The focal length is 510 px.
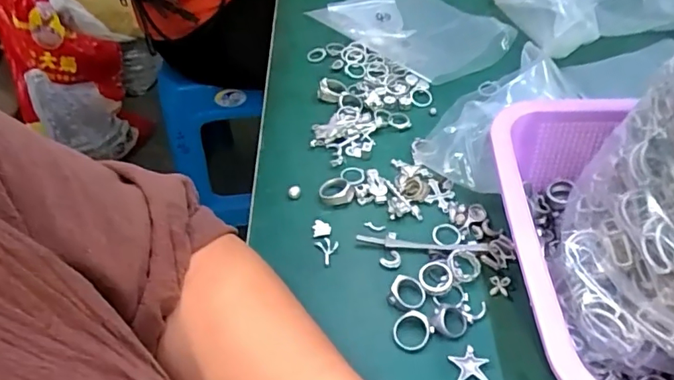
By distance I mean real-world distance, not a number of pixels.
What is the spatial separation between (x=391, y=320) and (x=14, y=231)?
0.230 m

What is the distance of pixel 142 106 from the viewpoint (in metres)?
1.649

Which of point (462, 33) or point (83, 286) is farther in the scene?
point (462, 33)

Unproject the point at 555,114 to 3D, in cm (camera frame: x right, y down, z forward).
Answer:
(15.5, -5.4, 36.0)

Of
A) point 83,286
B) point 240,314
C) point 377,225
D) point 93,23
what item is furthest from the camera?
point 93,23

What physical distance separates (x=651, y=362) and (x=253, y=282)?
21.9 cm

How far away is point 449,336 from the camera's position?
330 mm

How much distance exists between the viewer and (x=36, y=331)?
0.602 feet

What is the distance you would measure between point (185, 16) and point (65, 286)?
0.632m

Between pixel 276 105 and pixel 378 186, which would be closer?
pixel 378 186

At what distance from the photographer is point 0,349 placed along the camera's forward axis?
6.60 inches

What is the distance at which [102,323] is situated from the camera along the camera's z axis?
0.213 m

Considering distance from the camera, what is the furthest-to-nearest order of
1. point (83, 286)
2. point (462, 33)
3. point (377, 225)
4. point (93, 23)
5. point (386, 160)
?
point (93, 23), point (462, 33), point (386, 160), point (377, 225), point (83, 286)

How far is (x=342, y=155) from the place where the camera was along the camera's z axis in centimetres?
44.0

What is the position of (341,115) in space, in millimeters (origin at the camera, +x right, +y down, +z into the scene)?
(4, -69, 465)

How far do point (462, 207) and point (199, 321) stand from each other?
0.723 ft

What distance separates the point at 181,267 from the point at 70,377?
96mm

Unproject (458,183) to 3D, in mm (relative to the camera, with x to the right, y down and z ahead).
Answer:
(98, -5, 409)

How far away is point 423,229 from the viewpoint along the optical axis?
15.30 inches

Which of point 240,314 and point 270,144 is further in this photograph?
point 270,144

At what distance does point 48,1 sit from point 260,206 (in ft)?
3.839

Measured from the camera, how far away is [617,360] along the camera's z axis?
0.275 metres

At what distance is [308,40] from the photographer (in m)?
0.548
